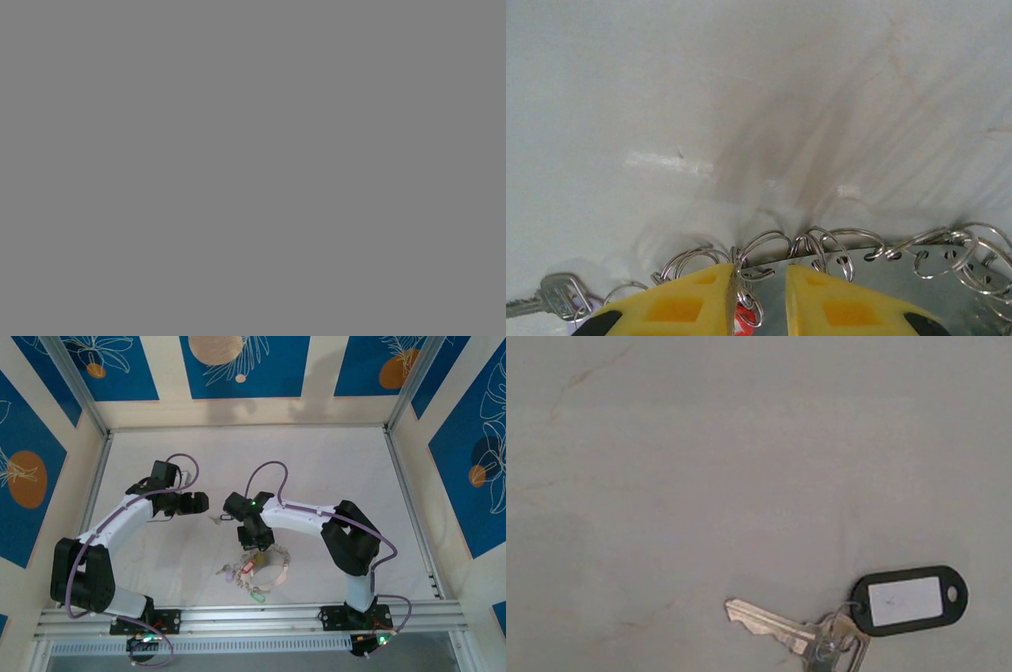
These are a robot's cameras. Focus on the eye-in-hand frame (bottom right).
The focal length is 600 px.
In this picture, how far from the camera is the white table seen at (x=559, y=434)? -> About 17.4 cm from the camera.
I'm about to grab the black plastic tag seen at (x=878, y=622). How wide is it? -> It measures about 2.2 cm.
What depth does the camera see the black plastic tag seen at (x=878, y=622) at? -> 20.6 cm or so.
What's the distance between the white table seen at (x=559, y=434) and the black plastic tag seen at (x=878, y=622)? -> Just about 11.9 cm.
